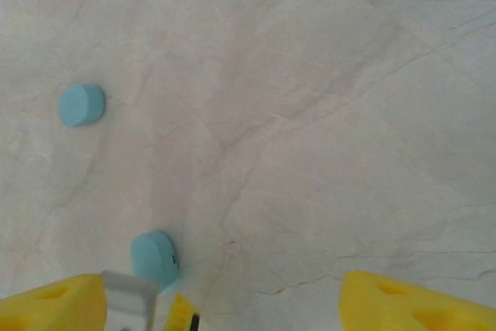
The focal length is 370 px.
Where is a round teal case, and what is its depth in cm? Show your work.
Pixel: (81, 104)
Opposite edges: (82, 84), (82, 125)
Apparent span = 125 - 84 = 41 px
Real span: about 4.2 cm
Distance from the camera = focal length * real span / apparent span = 370 * 4.2 / 41 = 37.9 cm
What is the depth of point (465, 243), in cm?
21.1
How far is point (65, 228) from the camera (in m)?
0.477
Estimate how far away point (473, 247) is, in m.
0.209
